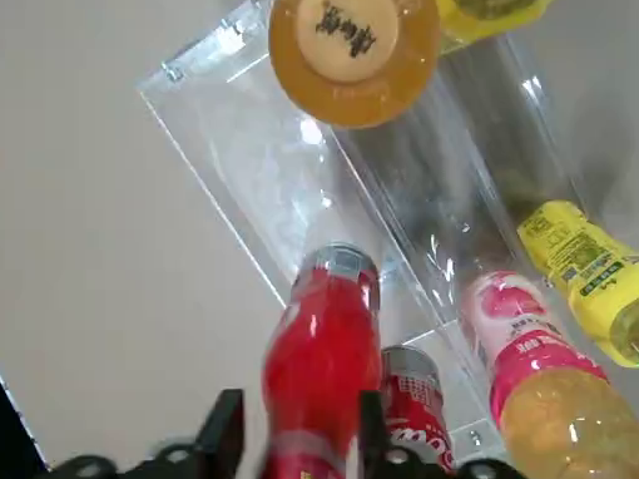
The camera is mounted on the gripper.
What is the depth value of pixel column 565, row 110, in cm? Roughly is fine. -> 41 cm
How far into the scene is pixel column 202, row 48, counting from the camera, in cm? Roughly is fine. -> 31 cm
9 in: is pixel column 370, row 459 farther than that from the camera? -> No
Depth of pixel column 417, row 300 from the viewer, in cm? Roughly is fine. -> 47 cm
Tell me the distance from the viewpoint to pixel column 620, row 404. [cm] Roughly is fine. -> 24 cm
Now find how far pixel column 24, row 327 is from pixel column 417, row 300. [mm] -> 431 mm
